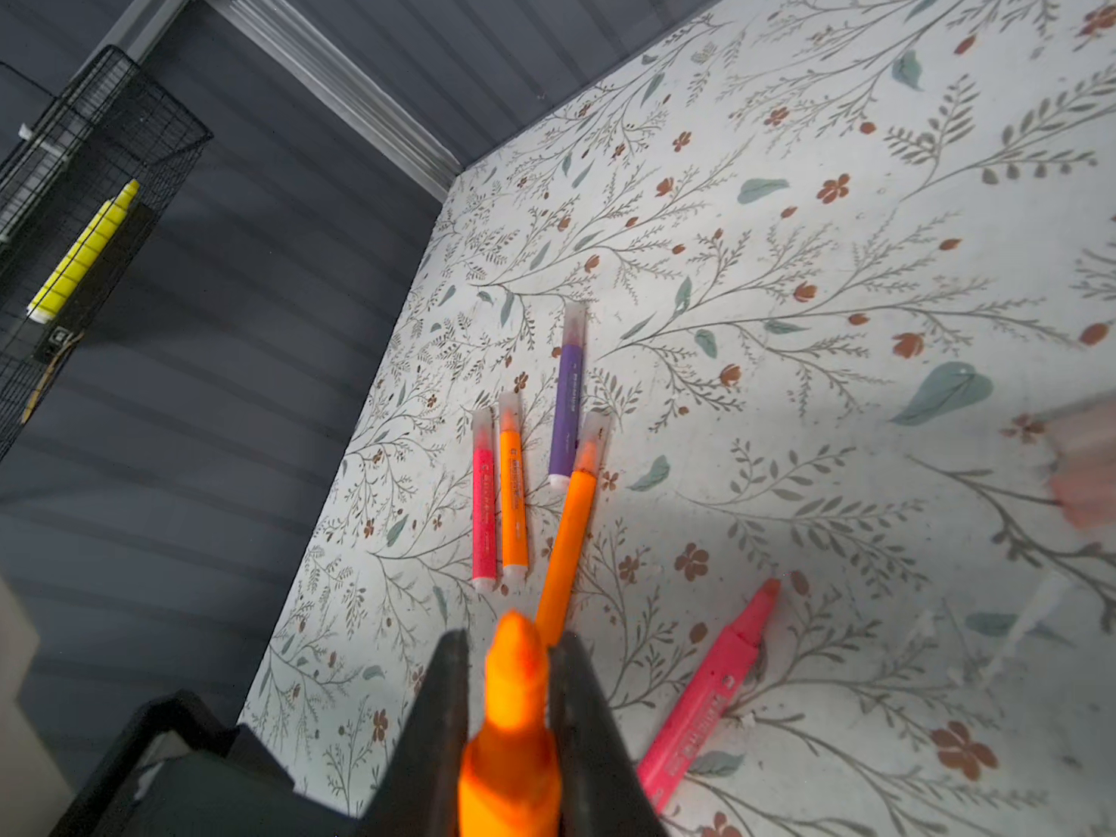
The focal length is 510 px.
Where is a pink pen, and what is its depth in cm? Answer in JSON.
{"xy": [486, 526], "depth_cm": 34.5}
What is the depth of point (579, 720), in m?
0.070
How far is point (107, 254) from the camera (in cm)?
39.4
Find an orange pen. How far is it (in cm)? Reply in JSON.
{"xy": [511, 422], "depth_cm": 37.5}
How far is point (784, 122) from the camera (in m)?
0.320
